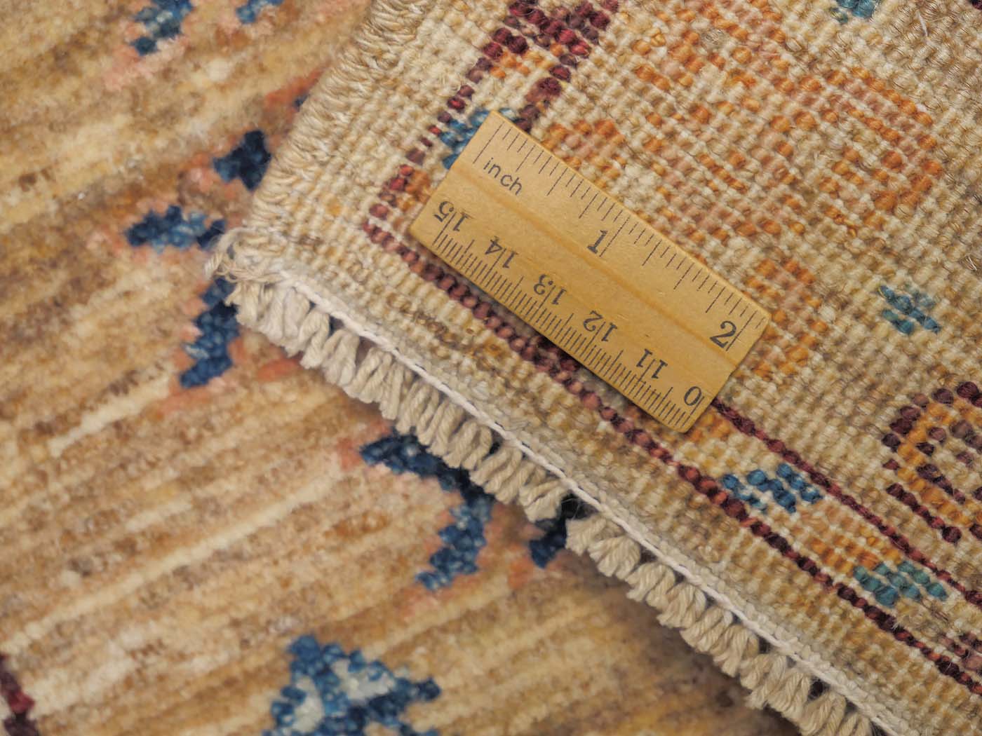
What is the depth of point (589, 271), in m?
0.550
